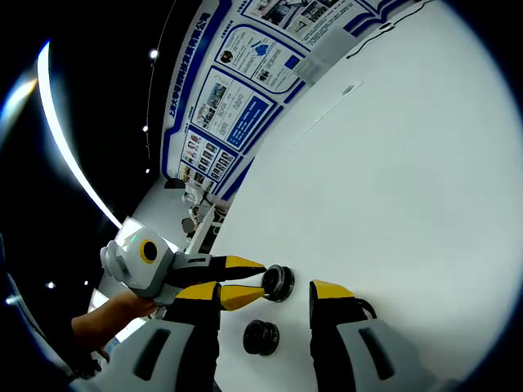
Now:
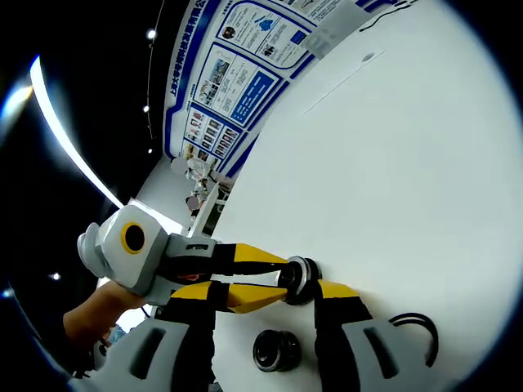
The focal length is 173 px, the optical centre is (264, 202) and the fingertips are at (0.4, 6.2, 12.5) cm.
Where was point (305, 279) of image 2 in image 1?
[279, 281]
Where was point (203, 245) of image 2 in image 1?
[201, 258]
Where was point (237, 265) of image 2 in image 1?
[227, 272]
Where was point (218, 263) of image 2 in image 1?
[213, 271]
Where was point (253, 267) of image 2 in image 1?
[239, 272]
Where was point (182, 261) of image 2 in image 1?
[185, 272]
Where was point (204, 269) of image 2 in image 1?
[203, 277]
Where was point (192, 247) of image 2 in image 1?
[193, 261]
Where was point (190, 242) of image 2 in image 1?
[191, 257]
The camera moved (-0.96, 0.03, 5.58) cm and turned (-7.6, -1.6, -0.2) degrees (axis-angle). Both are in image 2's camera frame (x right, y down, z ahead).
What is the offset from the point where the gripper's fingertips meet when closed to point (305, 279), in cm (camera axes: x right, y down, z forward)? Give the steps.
In image 1: (279, 281)
Lens distortion: small
Without the rotation = (279, 281) rotated by (7.6, 1.6, 0.2) degrees = (283, 255)
Parallax in y = 255 - 279 = -24 px
Pixels from centre = 255 - 202 = 53 px
Depth = (focal length * move down - pixels from centre * move ahead) / parallax = (173 * 0.03 - 53 * 5.58) / (-24) = (5.19 - 295.74) / (-24) = -290.55 / (-24) = 12.1 cm
Right of the camera: about 3.1 cm
Down from the camera: about 5.9 cm
From the fingertips = (right, down, depth) - fingertips = (3.1, 5.9, 12.1) - (0.4, 6.2, 12.5) = (2.7, -0.3, -0.4) cm
Between the fingers? maybe
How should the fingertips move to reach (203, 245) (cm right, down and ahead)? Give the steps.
In image 1: (201, 258)
Lens distortion: too large to triangulate
Estimated depth: about 16.2 cm
Right of the camera: about -6.2 cm
Down from the camera: about 4.3 cm
From the fingertips = (right, down, depth) - fingertips = (-6.2, 4.3, 16.2) - (0.4, 6.2, 12.5) = (-6.6, -1.9, 3.7) cm
Between the fingers? no
